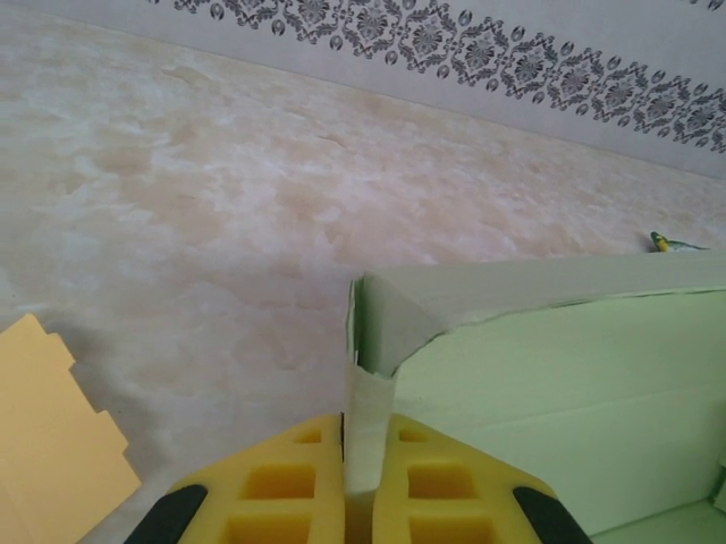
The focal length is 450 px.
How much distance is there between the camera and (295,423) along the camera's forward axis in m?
0.233

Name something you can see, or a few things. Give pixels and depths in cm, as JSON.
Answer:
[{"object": "box", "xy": [546, 364], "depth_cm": 10.4}]

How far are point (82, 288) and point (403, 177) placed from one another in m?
0.269

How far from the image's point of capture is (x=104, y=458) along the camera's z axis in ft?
0.586

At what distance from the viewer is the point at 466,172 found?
44.0 cm

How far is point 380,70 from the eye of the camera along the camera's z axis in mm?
479

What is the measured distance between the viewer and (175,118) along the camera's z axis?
1.223 feet

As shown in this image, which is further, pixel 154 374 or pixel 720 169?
pixel 720 169

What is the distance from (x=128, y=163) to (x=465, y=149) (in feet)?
1.056

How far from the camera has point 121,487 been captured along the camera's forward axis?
17.5 cm

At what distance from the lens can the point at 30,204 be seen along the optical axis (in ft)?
0.909

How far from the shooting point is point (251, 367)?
0.809ft

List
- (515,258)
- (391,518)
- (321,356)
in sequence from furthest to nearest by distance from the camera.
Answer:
1. (515,258)
2. (321,356)
3. (391,518)

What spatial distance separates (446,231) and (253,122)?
0.644 feet

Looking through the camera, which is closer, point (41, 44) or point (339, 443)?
point (339, 443)

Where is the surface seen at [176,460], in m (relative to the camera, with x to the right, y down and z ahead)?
(-0.083, 0.086, 0.206)

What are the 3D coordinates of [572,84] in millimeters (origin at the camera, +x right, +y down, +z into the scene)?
(245, -216, 499)

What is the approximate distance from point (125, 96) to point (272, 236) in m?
0.194
